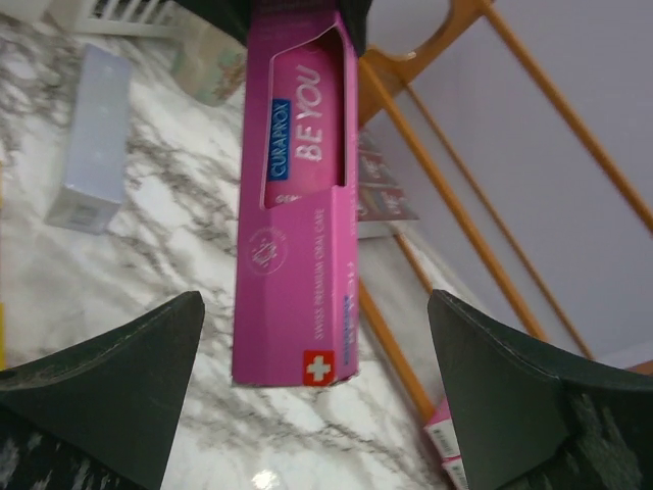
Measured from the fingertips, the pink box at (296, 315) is 2.6 centimetres away.
